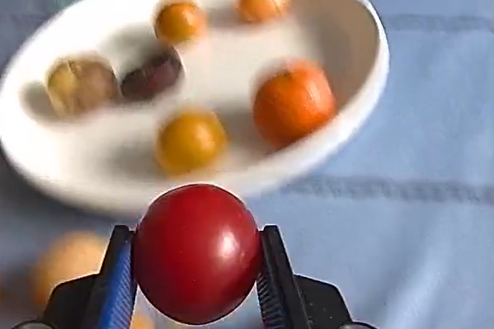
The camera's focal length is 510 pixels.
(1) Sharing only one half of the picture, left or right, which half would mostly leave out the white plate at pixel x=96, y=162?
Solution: Right
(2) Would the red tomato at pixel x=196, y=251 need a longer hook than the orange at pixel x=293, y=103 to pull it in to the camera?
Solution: No
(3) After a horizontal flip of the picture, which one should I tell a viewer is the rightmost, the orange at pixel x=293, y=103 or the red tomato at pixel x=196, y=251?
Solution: The red tomato
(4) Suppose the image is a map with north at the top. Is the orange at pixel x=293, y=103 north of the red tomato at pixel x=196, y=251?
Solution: Yes
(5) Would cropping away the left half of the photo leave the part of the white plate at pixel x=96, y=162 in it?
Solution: No
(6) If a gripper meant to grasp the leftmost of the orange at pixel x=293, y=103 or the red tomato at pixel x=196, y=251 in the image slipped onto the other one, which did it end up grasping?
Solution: The orange
